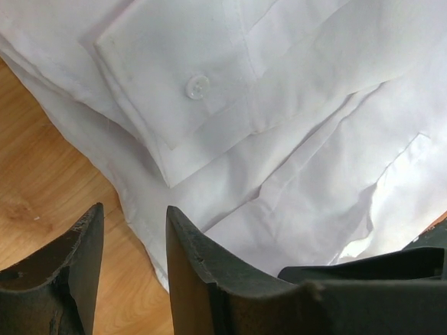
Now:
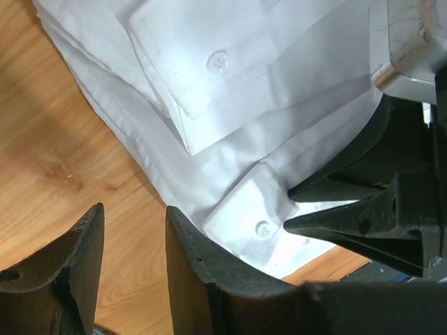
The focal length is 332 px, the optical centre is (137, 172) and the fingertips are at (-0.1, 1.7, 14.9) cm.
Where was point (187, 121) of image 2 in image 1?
[165, 151]
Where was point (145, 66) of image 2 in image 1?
[115, 92]
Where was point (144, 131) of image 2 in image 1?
[119, 162]
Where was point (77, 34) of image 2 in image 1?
[32, 57]
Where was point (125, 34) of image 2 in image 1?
[89, 58]
